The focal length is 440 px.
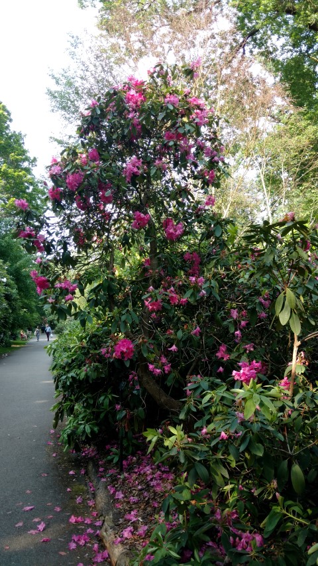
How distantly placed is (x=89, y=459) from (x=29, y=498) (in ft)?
3.61

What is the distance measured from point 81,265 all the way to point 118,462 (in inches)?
88.8

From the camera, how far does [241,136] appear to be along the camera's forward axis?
41.0ft

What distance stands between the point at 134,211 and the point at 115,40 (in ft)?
37.0

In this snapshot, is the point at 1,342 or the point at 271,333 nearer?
the point at 271,333

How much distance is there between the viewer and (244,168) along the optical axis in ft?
40.7

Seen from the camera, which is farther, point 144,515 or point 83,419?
point 83,419

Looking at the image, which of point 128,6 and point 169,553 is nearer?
point 169,553

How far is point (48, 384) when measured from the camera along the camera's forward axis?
471 inches

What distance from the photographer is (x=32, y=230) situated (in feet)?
13.8

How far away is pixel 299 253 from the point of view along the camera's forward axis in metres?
2.44

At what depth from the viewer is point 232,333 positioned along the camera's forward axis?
392 cm

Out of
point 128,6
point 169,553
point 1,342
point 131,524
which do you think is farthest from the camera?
point 1,342

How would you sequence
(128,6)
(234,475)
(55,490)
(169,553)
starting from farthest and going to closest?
(128,6) > (55,490) > (234,475) > (169,553)

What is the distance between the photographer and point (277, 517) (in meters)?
2.21

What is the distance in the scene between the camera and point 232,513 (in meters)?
2.61

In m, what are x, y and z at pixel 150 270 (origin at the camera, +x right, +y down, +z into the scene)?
(-0.09, -0.12, 4.16)

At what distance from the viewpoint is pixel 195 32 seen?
11695 mm

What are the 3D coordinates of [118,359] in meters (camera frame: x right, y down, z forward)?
(-0.43, 0.80, 4.59)

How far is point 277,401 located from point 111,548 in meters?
2.03

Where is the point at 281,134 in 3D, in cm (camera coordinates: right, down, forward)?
(431, -521, 1529)

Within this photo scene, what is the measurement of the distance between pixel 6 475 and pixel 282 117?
566 inches

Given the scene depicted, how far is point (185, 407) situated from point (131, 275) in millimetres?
1955
